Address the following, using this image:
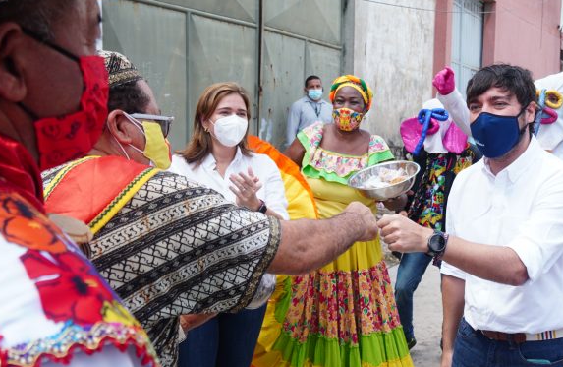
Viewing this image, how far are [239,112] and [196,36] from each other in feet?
11.8

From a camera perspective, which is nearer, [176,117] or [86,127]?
[86,127]

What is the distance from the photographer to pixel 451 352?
2716 millimetres

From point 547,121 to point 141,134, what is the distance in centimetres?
295

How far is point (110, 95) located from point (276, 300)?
2.56m

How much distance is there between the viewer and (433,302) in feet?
21.1

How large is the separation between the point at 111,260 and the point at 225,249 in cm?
28

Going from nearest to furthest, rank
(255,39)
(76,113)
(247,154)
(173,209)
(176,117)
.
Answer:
1. (76,113)
2. (173,209)
3. (247,154)
4. (176,117)
5. (255,39)

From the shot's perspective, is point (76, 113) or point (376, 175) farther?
point (376, 175)

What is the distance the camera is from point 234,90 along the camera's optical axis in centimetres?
378

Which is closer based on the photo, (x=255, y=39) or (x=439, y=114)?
(x=439, y=114)

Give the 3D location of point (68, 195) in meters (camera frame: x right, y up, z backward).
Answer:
(-0.52, -0.03, -1.60)

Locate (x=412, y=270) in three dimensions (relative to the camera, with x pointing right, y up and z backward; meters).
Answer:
(0.98, -0.65, -4.88)

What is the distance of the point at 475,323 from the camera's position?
243 centimetres

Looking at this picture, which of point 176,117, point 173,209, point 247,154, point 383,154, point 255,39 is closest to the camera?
point 173,209

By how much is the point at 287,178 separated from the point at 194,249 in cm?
254

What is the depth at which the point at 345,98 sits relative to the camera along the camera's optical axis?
15.0ft

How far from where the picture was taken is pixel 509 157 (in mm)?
2491

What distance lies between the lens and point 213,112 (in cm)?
373

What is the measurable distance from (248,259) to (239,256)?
0.02 meters

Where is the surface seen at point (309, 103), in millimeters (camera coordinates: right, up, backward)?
(357, 1032, -8428)

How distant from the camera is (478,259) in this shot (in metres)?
2.15

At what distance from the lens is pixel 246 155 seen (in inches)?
149
